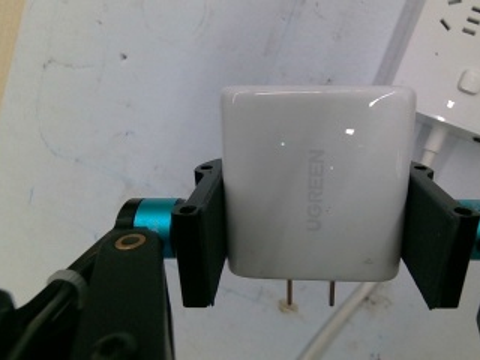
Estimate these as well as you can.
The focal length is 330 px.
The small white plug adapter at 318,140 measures 5 cm across.
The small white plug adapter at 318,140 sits 9 cm from the camera.
